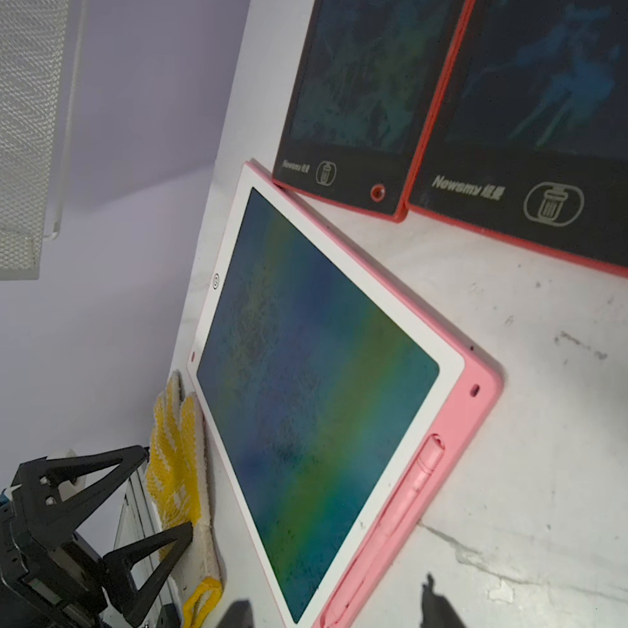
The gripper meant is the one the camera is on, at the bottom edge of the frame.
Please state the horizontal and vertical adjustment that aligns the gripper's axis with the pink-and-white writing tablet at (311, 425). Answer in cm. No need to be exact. left 1 / down 5
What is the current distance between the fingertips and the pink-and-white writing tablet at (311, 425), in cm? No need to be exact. 16
